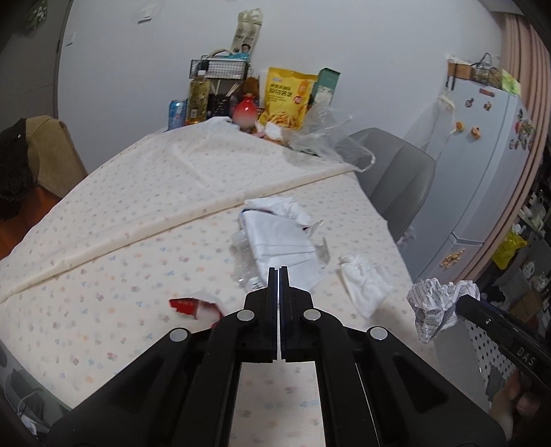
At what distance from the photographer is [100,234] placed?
0.22m

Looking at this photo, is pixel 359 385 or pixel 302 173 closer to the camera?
pixel 359 385

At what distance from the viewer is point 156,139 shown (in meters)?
0.53

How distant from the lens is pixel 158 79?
2.729ft

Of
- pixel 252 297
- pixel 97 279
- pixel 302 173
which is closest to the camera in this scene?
pixel 252 297

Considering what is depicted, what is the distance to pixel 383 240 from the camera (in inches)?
15.23

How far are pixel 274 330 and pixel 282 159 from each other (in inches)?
22.40

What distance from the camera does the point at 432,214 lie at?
1.01 metres

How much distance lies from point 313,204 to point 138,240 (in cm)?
33.1

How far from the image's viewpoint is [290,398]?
151mm

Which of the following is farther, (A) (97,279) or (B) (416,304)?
(A) (97,279)

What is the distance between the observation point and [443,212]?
932 millimetres

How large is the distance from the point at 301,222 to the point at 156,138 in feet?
1.70

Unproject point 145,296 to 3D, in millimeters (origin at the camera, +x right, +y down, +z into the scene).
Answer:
(-147, 83, 200)

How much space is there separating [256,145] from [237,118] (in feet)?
0.91

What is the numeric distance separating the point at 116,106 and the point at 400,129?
1.72m

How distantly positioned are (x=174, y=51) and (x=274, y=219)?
1133mm

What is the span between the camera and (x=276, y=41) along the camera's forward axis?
0.76 m

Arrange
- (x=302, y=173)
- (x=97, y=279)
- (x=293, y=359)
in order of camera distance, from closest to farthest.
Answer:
(x=293, y=359) → (x=97, y=279) → (x=302, y=173)

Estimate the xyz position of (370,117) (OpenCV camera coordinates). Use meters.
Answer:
(0.522, -0.582, 0.996)

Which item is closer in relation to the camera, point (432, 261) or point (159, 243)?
point (159, 243)

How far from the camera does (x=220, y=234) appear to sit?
0.31 m

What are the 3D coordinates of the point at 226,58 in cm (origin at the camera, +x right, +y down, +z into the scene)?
(-21.7, -73.0, 72.2)
